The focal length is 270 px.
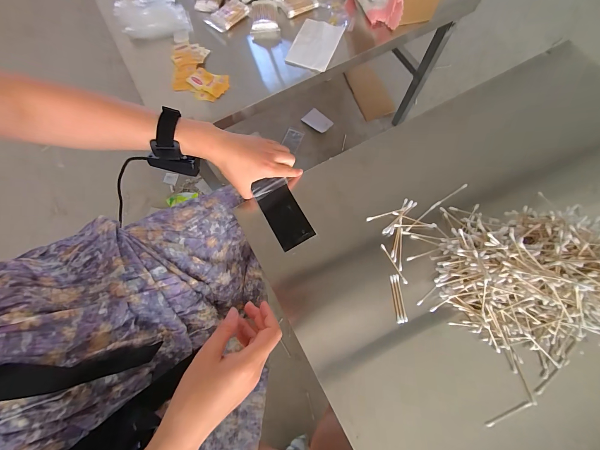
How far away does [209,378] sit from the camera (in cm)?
25.1

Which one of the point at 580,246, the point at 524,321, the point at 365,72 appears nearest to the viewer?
the point at 580,246

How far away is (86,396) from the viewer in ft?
0.994

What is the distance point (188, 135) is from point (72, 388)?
0.321 metres

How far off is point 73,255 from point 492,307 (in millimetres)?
618

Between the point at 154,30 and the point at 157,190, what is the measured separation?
22.00 inches

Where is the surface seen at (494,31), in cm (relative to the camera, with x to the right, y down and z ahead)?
(84.4, -84.2, 117.9)

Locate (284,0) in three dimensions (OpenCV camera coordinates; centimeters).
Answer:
(-3.5, -51.1, 61.6)

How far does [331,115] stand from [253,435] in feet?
3.654

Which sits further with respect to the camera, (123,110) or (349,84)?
(349,84)

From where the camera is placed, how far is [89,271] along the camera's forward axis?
37.0cm

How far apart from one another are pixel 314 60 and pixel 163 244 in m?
0.469

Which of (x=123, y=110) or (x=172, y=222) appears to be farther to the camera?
(x=172, y=222)

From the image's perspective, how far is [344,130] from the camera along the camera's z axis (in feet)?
3.483

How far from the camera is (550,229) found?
0.389 metres

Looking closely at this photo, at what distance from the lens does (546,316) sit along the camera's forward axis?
40.2 cm

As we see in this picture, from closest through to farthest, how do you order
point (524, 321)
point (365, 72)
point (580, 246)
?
1. point (580, 246)
2. point (524, 321)
3. point (365, 72)

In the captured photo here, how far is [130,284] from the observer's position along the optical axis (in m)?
0.390

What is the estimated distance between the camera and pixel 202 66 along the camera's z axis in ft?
1.877

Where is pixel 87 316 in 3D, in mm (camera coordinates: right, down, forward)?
(-245, 106, 313)

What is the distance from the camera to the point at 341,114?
1.163 meters

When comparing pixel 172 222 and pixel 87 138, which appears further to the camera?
pixel 172 222

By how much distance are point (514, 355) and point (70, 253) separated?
671 mm
